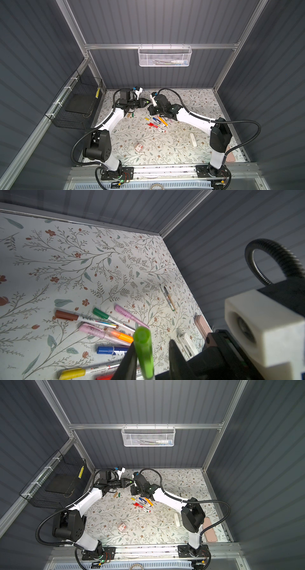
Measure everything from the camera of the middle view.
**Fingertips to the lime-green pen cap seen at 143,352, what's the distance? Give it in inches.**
Approximately 1.0 in.

